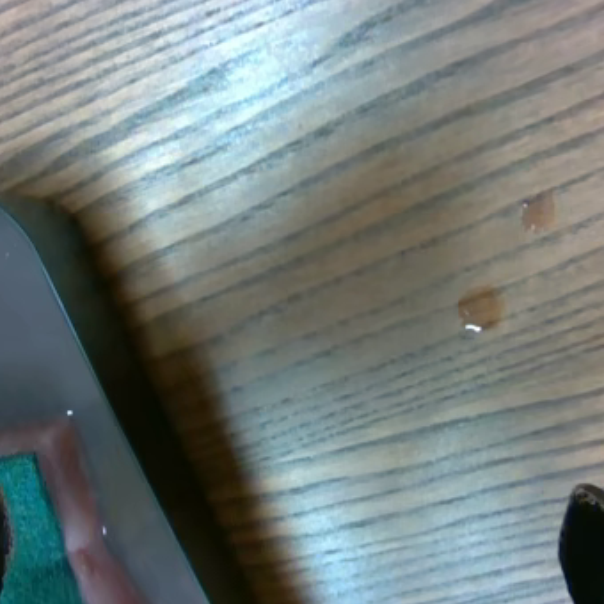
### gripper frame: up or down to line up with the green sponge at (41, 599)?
Move the gripper down.

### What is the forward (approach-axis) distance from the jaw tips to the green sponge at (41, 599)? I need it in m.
Roughly 0.048 m ahead of the tips.

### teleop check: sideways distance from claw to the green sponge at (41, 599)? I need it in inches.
2.9 in to the left, roughly.

